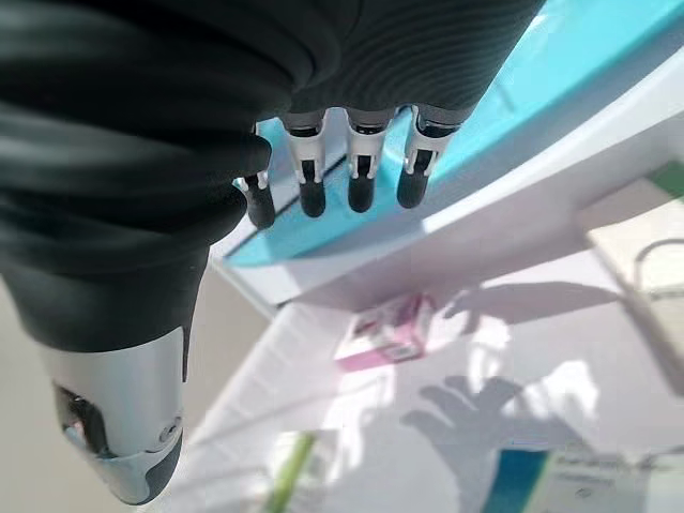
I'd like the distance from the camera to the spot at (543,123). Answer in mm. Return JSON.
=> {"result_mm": 140}
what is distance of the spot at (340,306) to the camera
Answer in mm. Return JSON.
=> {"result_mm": 335}
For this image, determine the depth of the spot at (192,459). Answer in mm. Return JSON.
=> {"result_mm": 230}
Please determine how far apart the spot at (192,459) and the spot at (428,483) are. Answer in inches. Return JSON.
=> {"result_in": 6.4}
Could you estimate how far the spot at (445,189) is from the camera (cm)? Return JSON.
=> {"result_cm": 17.9}
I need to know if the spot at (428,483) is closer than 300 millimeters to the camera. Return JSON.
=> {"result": true}
